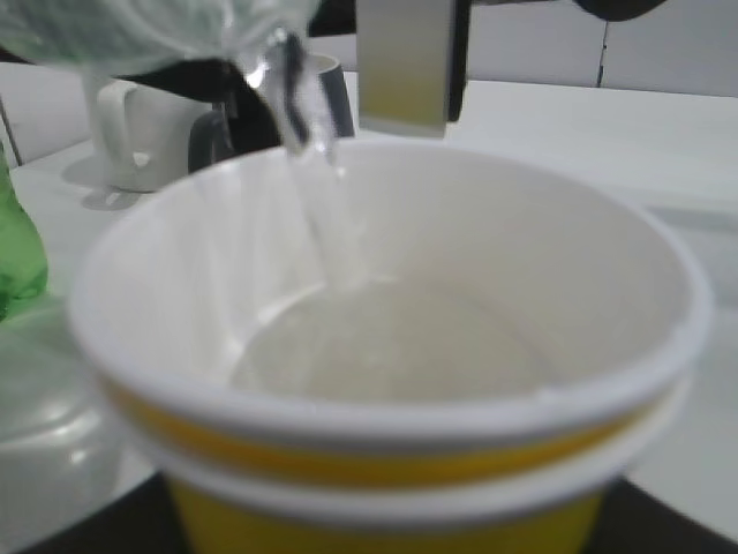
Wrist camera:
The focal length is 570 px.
| depth at point (677,524) | 6.7 centimetres |
| distance from camera to point (662,68) | 57.7 centimetres |
| 3D distance between point (695,47) and point (662,68) | 3.3 centimetres |
